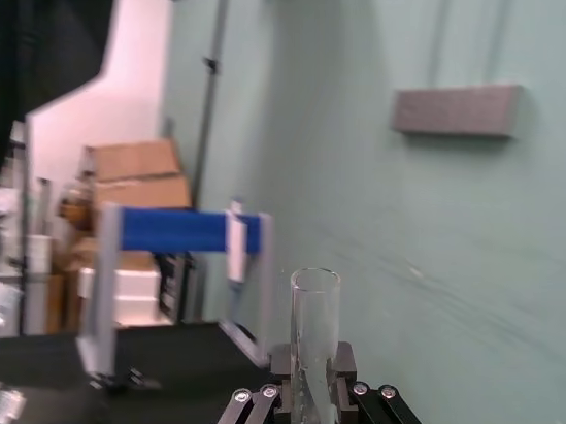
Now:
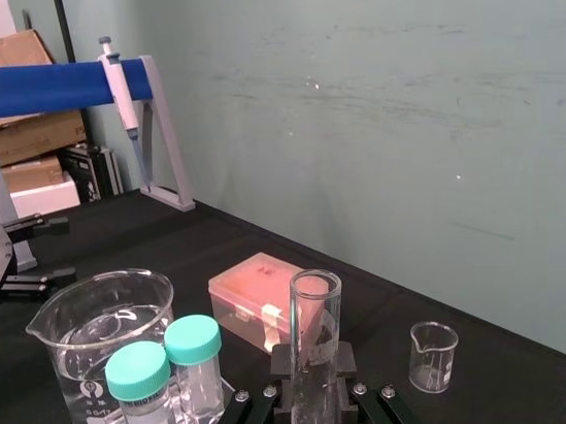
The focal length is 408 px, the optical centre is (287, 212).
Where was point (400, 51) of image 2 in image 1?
[511, 271]
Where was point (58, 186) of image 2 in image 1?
[142, 274]
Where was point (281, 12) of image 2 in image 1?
[395, 196]
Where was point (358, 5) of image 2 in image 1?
[474, 215]
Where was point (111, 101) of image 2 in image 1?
[223, 250]
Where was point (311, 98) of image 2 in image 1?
[408, 282]
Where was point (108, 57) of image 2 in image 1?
[234, 214]
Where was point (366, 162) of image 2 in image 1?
[452, 365]
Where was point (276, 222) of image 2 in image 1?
hidden
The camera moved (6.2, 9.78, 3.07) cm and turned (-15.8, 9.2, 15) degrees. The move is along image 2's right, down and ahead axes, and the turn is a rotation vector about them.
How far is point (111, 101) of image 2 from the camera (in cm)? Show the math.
Same point in image 1: (223, 250)
Lens distortion: small
With the camera's turn undone = (223, 250) rotated by (15.8, -9.2, -15) degrees = (151, 162)
Parallax in y = 162 - 101 = 61 px
Pixels from centre = 162 - 212 = -50 px
Depth = (focal length × move down - pixels from centre × move ahead) / parallax = (408 × 9.78 - (-50) × 3.07) / 61 = (3990.24 - (-153.5)) / 61 = 4143.74 / 61 = 67.9 cm
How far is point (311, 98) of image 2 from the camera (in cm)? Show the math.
Same point in image 1: (408, 282)
Lens distortion: small
With the camera's turn undone = (408, 282) rotated by (15.8, -9.2, -15) degrees = (339, 145)
Parallax in y = 145 - 98 = 47 px
Pixels from centre = 145 - 212 = -67 px
Depth = (focal length × move down - pixels from centre × move ahead) / parallax = (408 × 9.78 - (-67) × 3.07) / 47 = (3990.24 - (-205.69)) / 47 = 4195.93 / 47 = 89.3 cm
